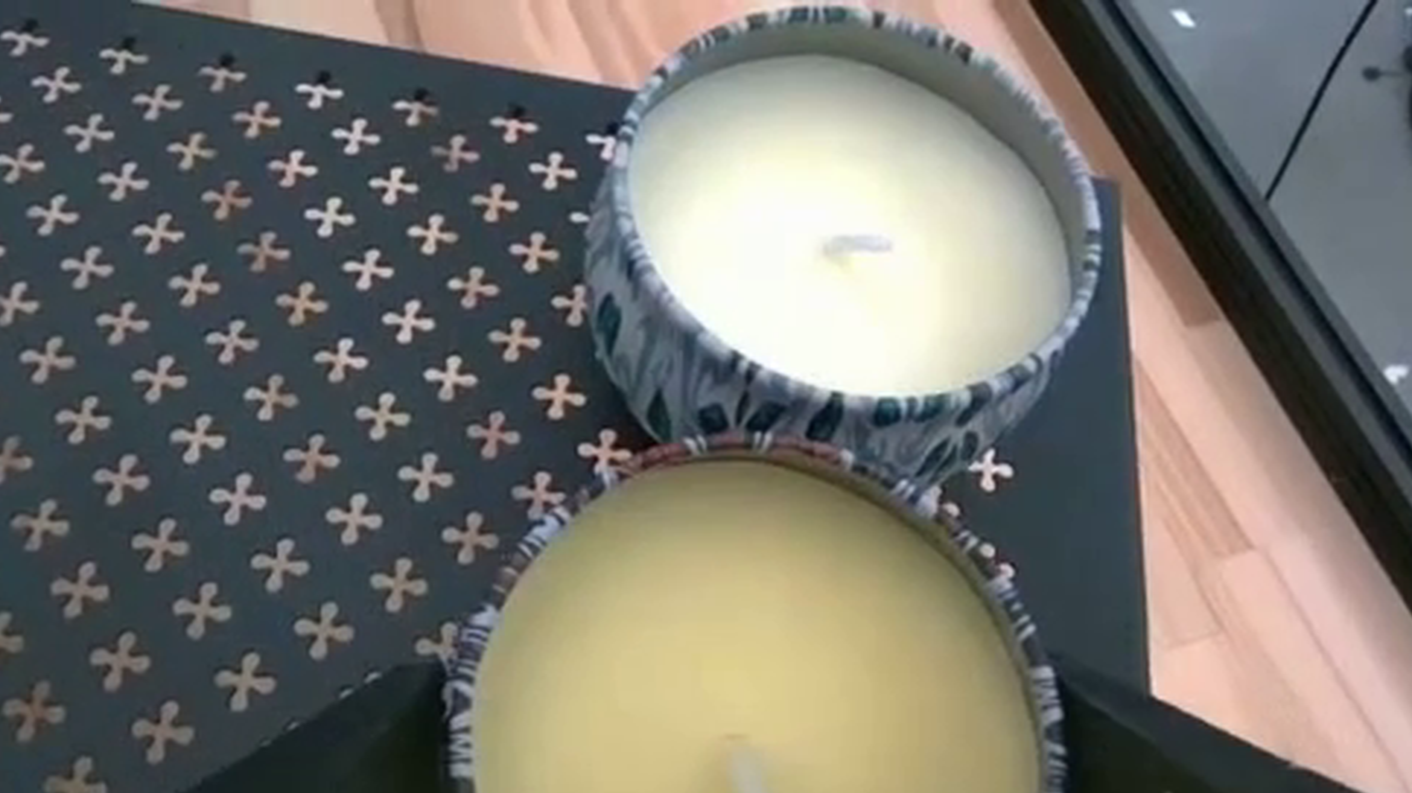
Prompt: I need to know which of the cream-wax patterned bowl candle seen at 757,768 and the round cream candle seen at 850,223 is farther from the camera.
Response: round cream candle

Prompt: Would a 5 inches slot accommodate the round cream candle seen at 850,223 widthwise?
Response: yep

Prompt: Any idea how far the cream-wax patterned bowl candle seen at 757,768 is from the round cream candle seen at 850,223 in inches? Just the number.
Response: 2.6

